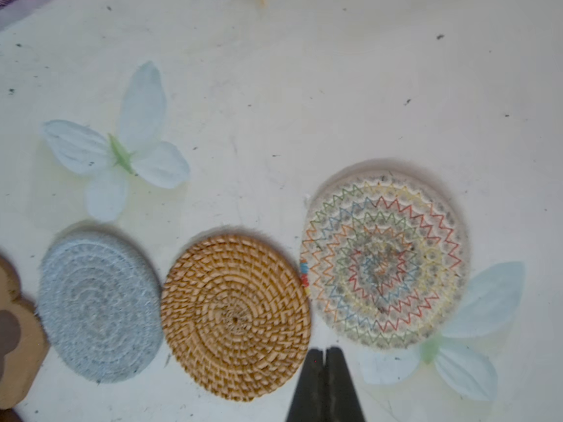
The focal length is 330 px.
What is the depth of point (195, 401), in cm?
24.2
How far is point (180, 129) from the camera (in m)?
0.227
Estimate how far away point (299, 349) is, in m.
0.219
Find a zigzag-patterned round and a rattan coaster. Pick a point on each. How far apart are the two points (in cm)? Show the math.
Zigzag-patterned round: pixel (383, 248), depth ≈ 20.7 cm
Rattan coaster: pixel (233, 303), depth ≈ 22.6 cm
Difference in the image plane ≈ 10.7 cm
Depth difference = 22.6 - 20.7 = 1.9 cm
Total distance = √(difference in the image plane² + depth difference²) = √(10.7² + 1.9²) = 10.9 cm
